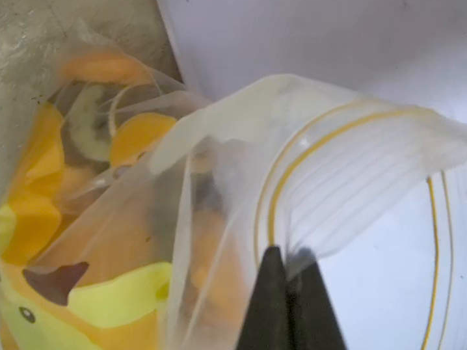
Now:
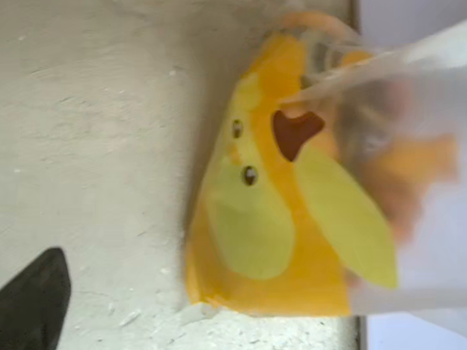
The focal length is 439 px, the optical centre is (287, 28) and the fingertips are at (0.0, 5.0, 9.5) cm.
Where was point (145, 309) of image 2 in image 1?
out of view
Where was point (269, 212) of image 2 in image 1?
[63, 337]
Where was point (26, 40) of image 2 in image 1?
out of view
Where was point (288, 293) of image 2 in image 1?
out of view
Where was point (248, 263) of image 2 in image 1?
out of view
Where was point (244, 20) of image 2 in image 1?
[22, 79]
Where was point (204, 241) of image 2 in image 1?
out of view
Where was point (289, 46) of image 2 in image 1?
[50, 133]
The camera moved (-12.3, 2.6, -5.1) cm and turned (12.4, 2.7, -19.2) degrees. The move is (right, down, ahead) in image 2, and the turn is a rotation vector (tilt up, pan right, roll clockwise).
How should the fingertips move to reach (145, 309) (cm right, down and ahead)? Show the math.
Same point in image 1: out of view, so can't triangulate
Estimated depth ≈ 20.9 cm
Right of the camera ≈ -6.8 cm
Down from the camera ≈ 12.6 cm
Offset = (right, down, depth) − fingertips = (-6.8, 12.6, 20.9) − (0.0, 5.0, 9.5) = (-6.8, 7.6, 11.4) cm
Between the fingers? no
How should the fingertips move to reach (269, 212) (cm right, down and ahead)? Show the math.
Same point in image 1: (63, 337)
Lens distortion: small
Without the rotation = (63, 337) rotated by (-12.4, -2.7, 19.2) degrees = (-137, 395)
Disparity in x = -137 − 269 = -406 px
Pixels from centre = -137 − 287 = -424 px
Depth = (focal length × move right − pixels from centre × move ahead) / disparity = (439 × (-12.3) − (-424) × (-5.1)) / (-406) = (-5399.7 − 2162.4) / (-406) = -7562.1 / (-406) = 18.6 cm
Right of the camera ≈ -0.7 cm
Down from the camera ≈ 7.3 cm
Offset = (right, down, depth) − fingertips = (-0.7, 7.3, 18.6) − (0.0, 5.0, 9.5) = (-0.7, 2.3, 9.1) cm
Between the fingers? no
